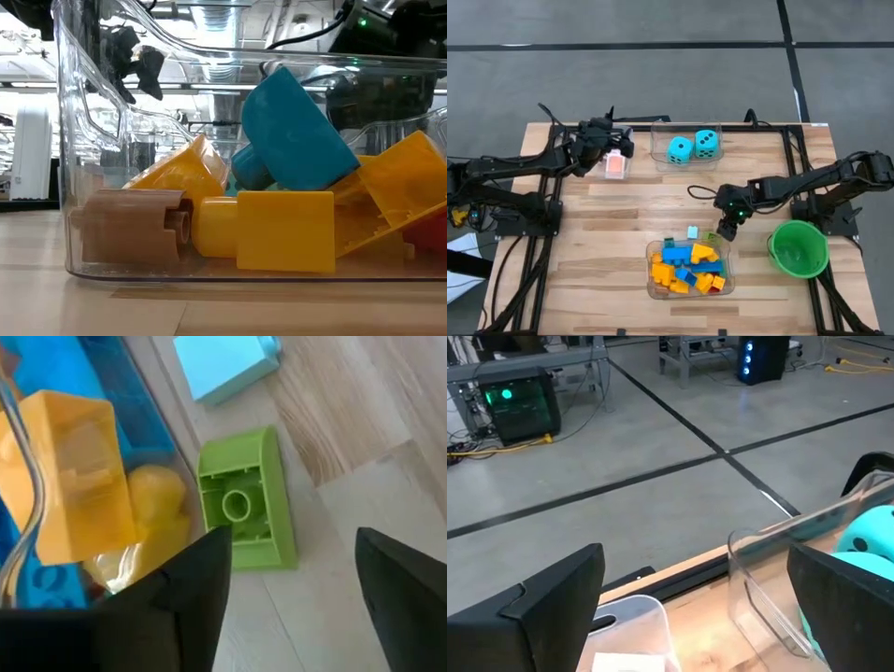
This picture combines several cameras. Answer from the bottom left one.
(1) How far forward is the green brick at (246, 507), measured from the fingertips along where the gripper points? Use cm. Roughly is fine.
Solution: 4 centimeters
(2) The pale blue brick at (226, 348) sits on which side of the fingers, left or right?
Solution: left
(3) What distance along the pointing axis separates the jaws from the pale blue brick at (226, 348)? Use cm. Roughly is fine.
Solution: 6 centimeters
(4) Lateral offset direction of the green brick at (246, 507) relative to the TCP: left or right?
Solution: left
